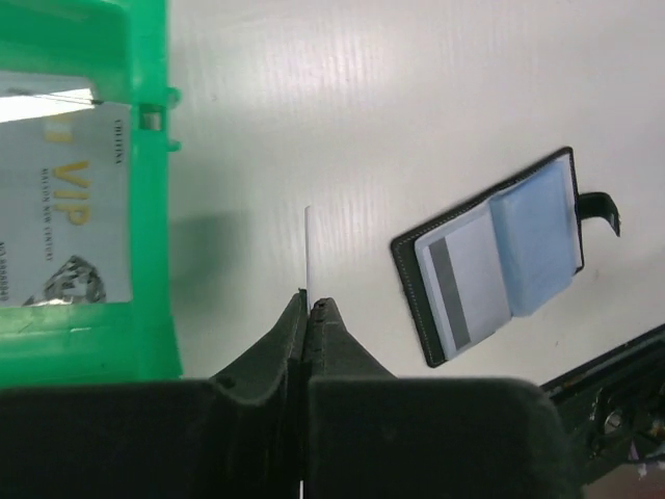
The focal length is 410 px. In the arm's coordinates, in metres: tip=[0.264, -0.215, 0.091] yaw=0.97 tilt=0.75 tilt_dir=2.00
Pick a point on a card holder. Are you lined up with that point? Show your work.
Card holder: pixel (479, 267)
Where the gripper would land if it went straight down: (261, 257)
Error right in the image ~ 0.147 m
Error up in the image ~ -0.023 m
Image right, in the arm's axes = (cos(yaw), sin(yaw)) = (cos(0.97), sin(0.97)) = (0.565, 0.825)
Image up, in the arm's axes = (-sin(yaw), cos(yaw)) = (-0.825, 0.565)
Move = error right * image right + error up * image up = 0.147 * (0.565, 0.825) + (-0.023) * (-0.825, 0.565) = (0.102, 0.108) m
Goal = tip + move = (0.264, -0.215) + (0.102, 0.108) = (0.366, -0.107) m
Distance to move = sqrt(0.102**2 + 0.108**2) = 0.149 m
Lined up (within 0.02 m)? 0.149 >= 0.02, so no
